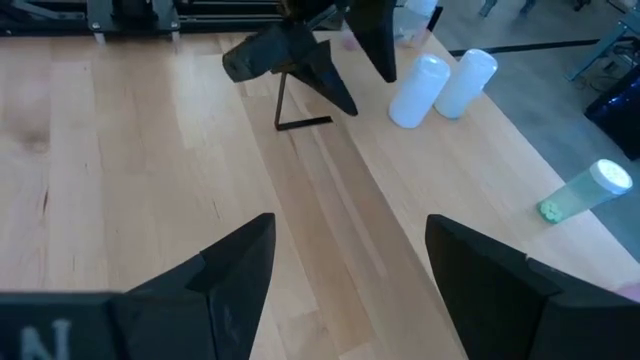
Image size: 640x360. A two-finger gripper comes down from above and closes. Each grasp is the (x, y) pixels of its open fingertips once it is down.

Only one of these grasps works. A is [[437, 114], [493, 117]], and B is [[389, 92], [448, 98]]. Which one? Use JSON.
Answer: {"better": "B", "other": "misses"}

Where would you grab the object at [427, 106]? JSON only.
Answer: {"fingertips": [[390, 79], [444, 107]]}

